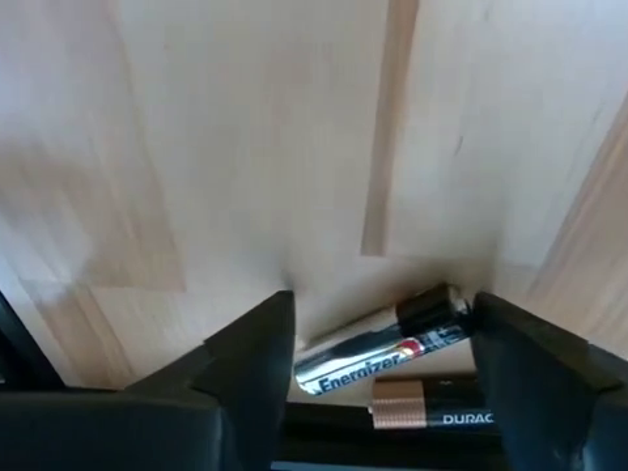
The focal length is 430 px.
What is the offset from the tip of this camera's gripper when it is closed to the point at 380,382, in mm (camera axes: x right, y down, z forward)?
(3, 25, 19)

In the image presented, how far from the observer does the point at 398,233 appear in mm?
96

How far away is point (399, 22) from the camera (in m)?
0.068

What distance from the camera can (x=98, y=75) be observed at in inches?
3.16

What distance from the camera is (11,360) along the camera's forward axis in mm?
147

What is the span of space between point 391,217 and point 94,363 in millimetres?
117

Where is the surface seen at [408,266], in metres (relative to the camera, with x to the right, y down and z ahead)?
(0.023, 0.007, 0.101)

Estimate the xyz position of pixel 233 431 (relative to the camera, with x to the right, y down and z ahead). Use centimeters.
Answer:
(-1.2, 3.0, 6.6)

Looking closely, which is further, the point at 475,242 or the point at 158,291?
the point at 158,291

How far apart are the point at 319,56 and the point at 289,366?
0.066 metres

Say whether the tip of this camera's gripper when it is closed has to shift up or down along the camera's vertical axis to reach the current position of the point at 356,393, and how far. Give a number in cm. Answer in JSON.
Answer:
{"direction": "down", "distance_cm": 3.2}

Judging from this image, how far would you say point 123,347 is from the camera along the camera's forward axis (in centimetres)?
13.9

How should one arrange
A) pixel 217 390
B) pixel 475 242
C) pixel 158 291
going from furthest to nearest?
pixel 158 291
pixel 475 242
pixel 217 390

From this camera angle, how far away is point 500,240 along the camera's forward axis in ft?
0.305

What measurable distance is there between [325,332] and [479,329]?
1.71 inches

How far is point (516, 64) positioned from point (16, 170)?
0.344ft

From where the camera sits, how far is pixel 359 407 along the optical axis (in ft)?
0.476

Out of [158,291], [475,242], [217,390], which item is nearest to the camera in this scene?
[217,390]

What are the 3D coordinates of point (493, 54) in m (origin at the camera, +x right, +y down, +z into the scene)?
(0.030, -0.030, 0.068)

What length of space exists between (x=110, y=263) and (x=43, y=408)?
0.084 metres

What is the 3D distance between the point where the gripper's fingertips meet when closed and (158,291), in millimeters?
61

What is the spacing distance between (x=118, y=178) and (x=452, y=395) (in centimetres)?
10.5

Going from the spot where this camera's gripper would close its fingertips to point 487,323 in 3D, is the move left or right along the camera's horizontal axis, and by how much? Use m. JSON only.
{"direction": "right", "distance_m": 0.021}

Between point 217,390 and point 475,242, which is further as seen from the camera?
point 475,242

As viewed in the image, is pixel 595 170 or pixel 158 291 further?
pixel 158 291

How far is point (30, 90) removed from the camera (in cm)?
8.4

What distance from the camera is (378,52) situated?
2.80 inches
